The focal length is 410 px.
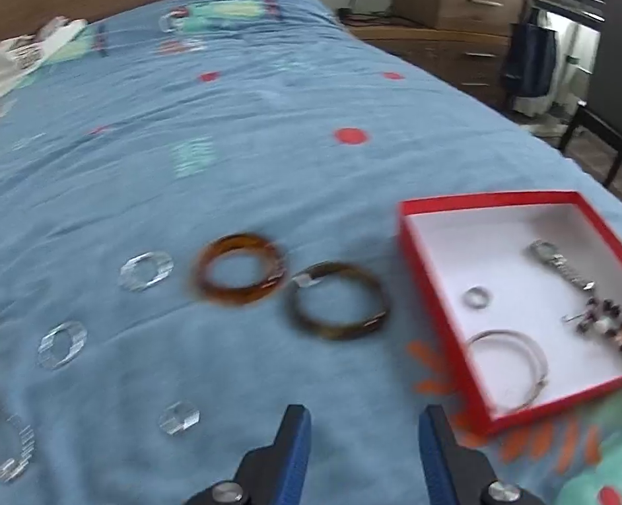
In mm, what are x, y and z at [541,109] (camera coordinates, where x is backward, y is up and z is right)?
(-1668, 744, 1086)

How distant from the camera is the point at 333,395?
0.819 ft

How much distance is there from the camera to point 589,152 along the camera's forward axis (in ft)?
5.225

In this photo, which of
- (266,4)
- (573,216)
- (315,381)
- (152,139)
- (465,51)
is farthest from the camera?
(465,51)

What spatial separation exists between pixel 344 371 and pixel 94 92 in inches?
32.89

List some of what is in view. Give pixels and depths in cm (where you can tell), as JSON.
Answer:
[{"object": "dark bangle", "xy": [339, 308]}, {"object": "amber bangle", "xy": [238, 267]}, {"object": "silver ring", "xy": [479, 297]}, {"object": "watch", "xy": [560, 262], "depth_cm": 33.2}, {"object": "red box", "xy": [547, 305], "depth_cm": 30.2}, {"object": "bead bracelet", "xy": [613, 327]}]

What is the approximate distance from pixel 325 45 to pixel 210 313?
0.821 m

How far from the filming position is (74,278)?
334 mm

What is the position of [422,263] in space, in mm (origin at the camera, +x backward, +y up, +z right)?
(-302, -8, 85)

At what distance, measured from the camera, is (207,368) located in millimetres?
266

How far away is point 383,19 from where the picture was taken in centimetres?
160.0

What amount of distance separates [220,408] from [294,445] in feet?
0.554

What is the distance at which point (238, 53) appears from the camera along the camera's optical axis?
87.0 cm

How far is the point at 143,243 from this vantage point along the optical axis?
1.200 ft

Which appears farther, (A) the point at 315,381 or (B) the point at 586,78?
(B) the point at 586,78

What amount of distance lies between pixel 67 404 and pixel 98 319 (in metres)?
0.077

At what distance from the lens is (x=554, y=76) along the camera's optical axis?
148.3cm

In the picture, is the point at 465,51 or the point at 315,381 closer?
the point at 315,381
